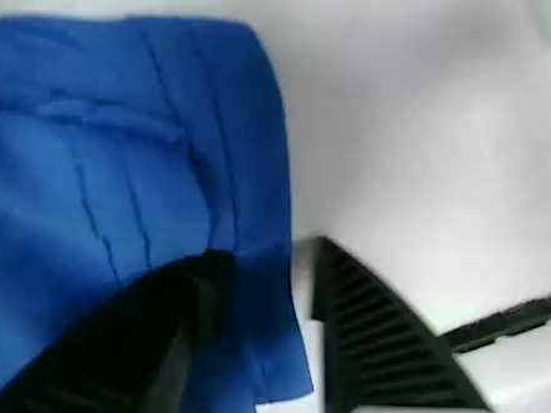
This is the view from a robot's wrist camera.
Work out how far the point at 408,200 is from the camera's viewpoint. Somewhere near 0.120 meters.
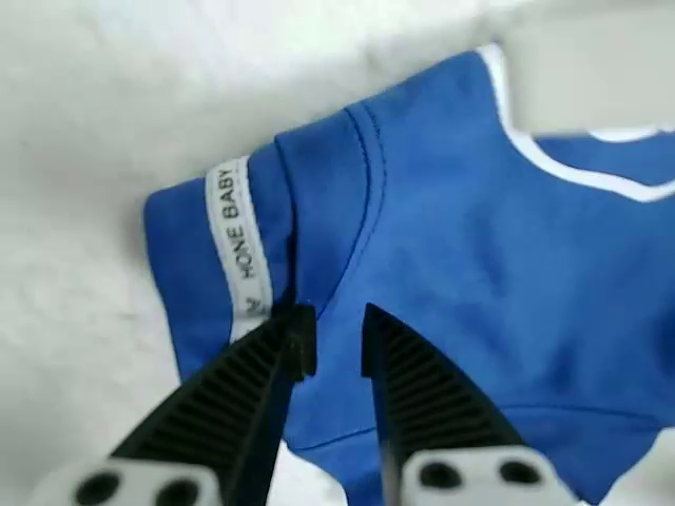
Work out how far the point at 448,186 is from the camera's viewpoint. Somewhere near 0.138 meters.
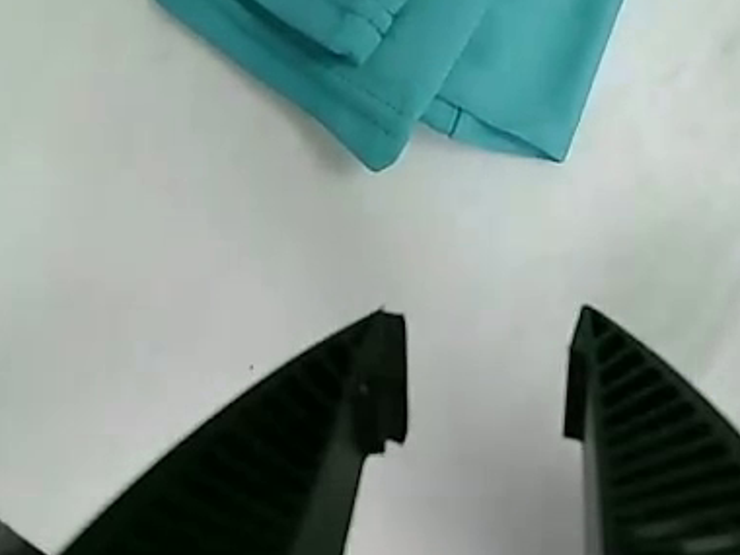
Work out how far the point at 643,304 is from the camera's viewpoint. Somewhere near 0.252 meters.
